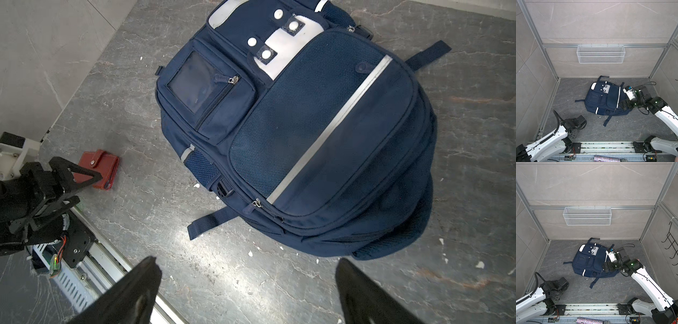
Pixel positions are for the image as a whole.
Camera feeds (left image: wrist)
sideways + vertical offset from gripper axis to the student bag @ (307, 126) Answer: Right: 7.8 centimetres, up: 2.2 centimetres
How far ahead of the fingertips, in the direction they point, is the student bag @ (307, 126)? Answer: 16.0 centimetres
